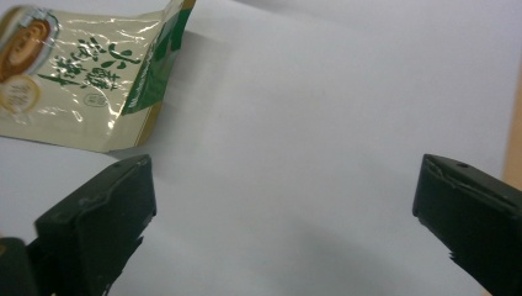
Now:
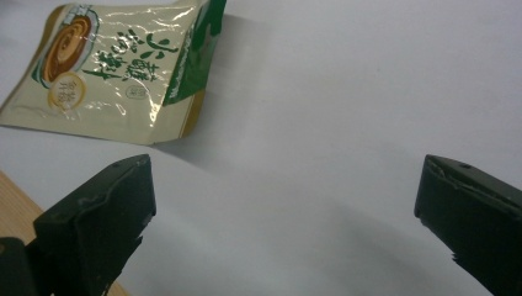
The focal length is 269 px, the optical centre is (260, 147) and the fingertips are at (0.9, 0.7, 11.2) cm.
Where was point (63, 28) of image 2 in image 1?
[18, 30]
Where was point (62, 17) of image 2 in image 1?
[18, 19]
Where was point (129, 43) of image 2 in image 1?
[90, 51]
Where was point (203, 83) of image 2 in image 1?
[161, 95]
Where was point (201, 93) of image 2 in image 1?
[158, 104]
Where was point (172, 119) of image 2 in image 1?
[130, 127]
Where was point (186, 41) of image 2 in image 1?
[149, 54]
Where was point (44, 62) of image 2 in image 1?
out of view
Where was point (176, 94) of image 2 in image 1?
[135, 104]
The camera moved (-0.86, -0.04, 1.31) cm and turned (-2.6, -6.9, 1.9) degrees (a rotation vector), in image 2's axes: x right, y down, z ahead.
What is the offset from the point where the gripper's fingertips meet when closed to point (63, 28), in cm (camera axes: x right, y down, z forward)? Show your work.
In image 1: (18, 30)
Lens distortion: small
Without the rotation = (18, 30) rotated by (2.6, 6.9, -1.9) degrees = (64, 34)
Shift in y = 34 - 28 = 6 px, too small to triangulate
Depth ≈ 20.7 cm
Right of the camera ≈ -15.4 cm
Down from the camera ≈ -9.2 cm
Offset = (right, down, depth) - fingertips = (-15.4, -9.2, 20.7) - (0.9, 0.7, 11.2) = (-16.3, -9.9, 9.5) cm
If I closed now, would that point be between the fingertips? no
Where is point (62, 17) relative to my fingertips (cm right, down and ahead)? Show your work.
In image 1: (18, 19)
Lens distortion: small
Without the rotation = (18, 19) rotated by (2.6, 6.9, -1.9) degrees = (63, 24)
Shift in y = 24 - 17 = 7 px, too small to triangulate
Depth ≈ 21.7 cm
Right of the camera ≈ -16.2 cm
Down from the camera ≈ -10.6 cm
Offset = (right, down, depth) - fingertips = (-16.2, -10.6, 21.7) - (0.9, 0.7, 11.2) = (-17.1, -11.3, 10.5) cm
If I closed now, would that point be between the fingertips? no
